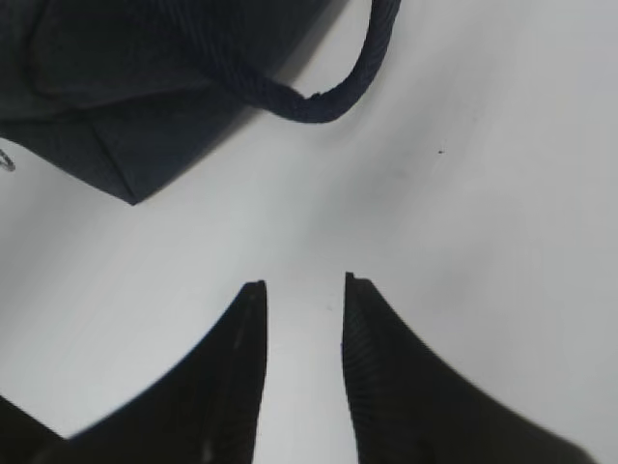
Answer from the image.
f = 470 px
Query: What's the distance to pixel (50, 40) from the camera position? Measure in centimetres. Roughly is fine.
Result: 13 centimetres
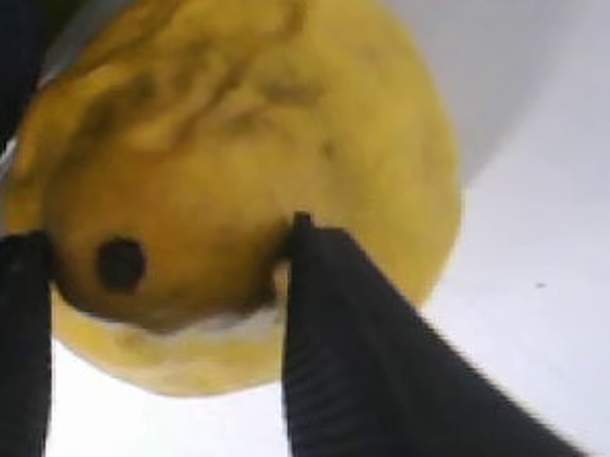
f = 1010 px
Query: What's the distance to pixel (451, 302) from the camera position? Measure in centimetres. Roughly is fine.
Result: 20 centimetres
